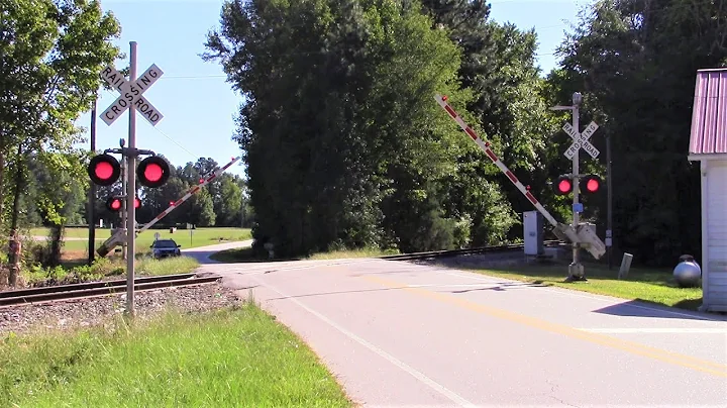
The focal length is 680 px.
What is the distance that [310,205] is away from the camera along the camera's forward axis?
42031 millimetres

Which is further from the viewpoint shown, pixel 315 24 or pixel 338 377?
pixel 315 24

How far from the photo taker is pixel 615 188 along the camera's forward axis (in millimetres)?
38031

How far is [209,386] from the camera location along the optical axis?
6867mm

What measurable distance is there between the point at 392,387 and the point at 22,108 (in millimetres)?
22941

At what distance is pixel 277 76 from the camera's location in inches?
1731

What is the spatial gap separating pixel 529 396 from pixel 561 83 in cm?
3985

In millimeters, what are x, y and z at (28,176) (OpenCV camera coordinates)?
(-14801, -1228, 29859)

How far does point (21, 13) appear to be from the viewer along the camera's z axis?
24406mm

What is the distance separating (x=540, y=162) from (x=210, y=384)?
53.0 m

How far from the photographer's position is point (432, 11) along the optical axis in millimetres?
52031

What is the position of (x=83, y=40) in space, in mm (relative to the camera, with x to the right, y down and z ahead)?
(-10970, -6384, 26438)

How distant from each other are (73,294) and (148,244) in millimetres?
51325

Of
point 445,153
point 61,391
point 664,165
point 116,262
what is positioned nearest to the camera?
point 61,391

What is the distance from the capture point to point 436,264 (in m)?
29.4

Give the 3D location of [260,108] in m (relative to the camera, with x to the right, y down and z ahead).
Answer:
(-7.11, -6.56, 46.41)

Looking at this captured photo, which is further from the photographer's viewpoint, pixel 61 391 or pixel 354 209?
pixel 354 209

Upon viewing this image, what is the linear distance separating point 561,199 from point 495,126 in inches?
385

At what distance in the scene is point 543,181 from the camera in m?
57.1

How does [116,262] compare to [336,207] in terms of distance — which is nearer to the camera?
[116,262]

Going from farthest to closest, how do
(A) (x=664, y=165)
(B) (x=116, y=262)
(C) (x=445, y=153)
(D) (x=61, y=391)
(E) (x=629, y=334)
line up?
(C) (x=445, y=153) → (A) (x=664, y=165) → (B) (x=116, y=262) → (E) (x=629, y=334) → (D) (x=61, y=391)

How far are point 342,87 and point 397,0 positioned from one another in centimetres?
859

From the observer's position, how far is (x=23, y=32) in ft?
80.3
